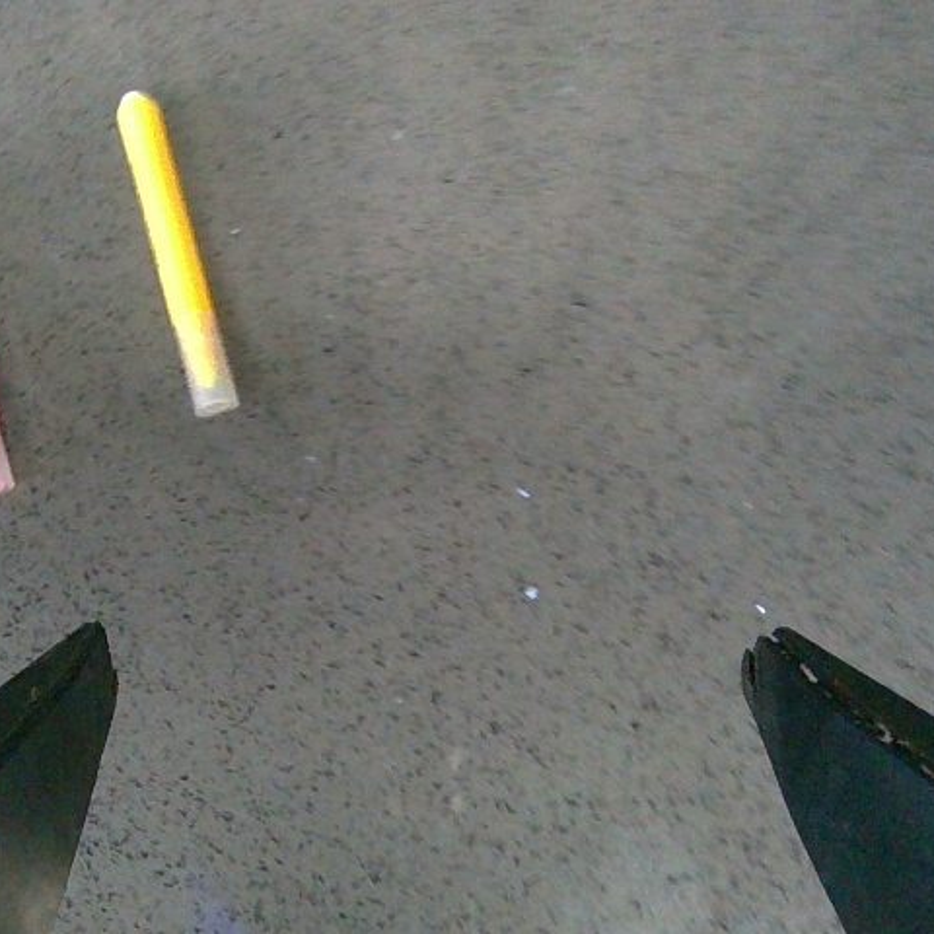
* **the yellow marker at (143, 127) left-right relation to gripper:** left
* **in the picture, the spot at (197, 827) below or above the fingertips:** below
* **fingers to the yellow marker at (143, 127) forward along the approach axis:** 24 centimetres
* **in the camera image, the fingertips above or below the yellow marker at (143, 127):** below
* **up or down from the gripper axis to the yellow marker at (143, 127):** up
